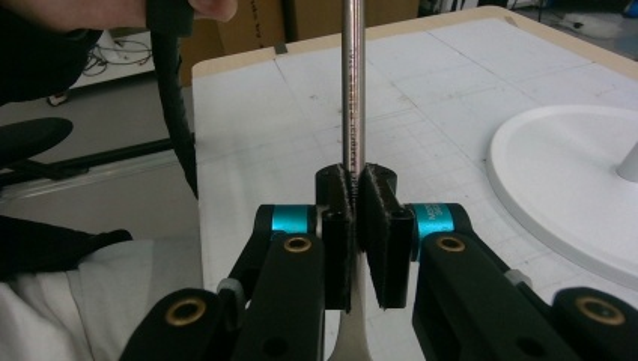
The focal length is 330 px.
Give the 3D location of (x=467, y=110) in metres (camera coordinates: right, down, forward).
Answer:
(0.163, -0.077, 0.359)

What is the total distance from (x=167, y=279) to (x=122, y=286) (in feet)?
0.149

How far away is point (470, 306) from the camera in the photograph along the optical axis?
0.052 metres

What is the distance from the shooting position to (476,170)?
0.292 m

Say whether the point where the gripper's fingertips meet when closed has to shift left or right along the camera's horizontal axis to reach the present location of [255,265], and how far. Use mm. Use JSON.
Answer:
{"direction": "left", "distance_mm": 23}

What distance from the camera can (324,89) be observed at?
41.6cm

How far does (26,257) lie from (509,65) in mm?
603

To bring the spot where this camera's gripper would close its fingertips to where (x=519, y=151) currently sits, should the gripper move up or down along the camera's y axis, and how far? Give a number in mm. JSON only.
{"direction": "up", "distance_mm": 32}

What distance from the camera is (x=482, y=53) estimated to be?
1.502 feet

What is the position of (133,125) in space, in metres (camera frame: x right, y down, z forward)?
(-0.958, -0.281, 1.678)

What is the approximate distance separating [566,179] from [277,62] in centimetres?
38.4

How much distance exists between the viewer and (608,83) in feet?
1.241

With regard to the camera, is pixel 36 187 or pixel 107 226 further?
pixel 36 187

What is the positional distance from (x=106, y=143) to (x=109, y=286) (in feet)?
4.989

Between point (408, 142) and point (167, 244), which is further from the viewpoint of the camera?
point (167, 244)

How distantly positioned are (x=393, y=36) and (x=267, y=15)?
47.80 inches

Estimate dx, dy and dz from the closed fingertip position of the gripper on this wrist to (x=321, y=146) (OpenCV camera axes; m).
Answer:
(-0.007, -0.040, 0.221)

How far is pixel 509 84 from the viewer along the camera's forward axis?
1.285 ft

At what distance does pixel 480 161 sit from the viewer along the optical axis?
300 millimetres

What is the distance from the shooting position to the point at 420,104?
376 mm

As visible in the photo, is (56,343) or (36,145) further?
(36,145)

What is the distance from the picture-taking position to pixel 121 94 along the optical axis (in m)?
1.942

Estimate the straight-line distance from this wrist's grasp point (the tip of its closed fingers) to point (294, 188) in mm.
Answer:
182

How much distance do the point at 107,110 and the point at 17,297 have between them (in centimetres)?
185.8

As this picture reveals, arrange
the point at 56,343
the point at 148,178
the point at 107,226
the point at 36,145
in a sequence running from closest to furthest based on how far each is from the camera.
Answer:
the point at 56,343 < the point at 36,145 < the point at 107,226 < the point at 148,178

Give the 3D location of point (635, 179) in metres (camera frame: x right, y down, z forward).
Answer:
(0.247, 0.000, 0.254)

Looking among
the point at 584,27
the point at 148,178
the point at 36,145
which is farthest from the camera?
the point at 584,27
